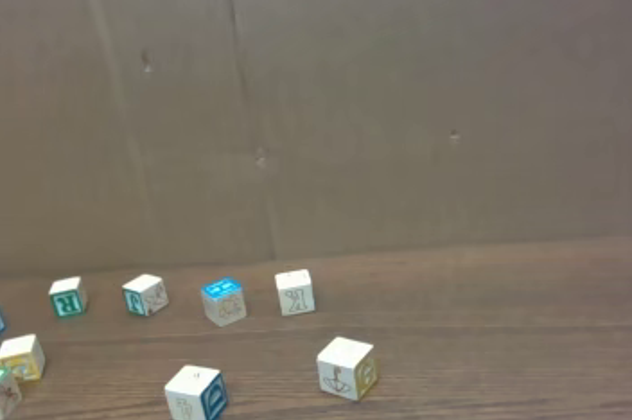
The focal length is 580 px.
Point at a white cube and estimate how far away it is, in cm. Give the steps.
Location: (349, 368)
Opposite edges: (318, 368), (377, 368)
Span in pixels = 377 - 318 = 59 px
True span: about 4.2 cm
Depth = focal length * true span / span in pixels = 580 * 4.2 / 59 = 41.3 cm
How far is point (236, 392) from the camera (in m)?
0.441
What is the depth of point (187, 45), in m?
0.579
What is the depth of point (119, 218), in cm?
68.9
